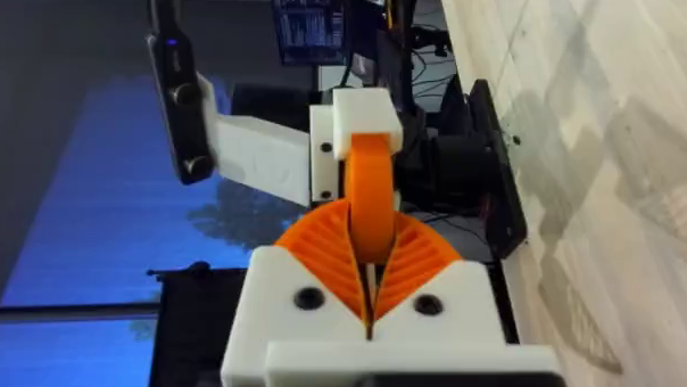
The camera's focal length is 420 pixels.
Work out how far the surface at x=291, y=139 is from the camera's viewpoint. [m] 0.30 m.
Do you think the surface at x=414, y=261 or the surface at x=141, y=337 is closer to the camera? The surface at x=414, y=261.
what is distance between the surface at x=35, y=116 and the surface at x=291, y=139
[m] 2.84 m.
What's the range from the camera to the surface at x=100, y=52? [m] 2.74 m.
Need depth of the surface at x=55, y=70 from the camera. [m] 2.63 m.
Which of the surface at x=587, y=186 and the surface at x=35, y=116 is at the greater distance from the camera? The surface at x=35, y=116.
I'm wondering how far the surface at x=587, y=186 is from the surface at x=100, y=52. [m] 3.14 m.
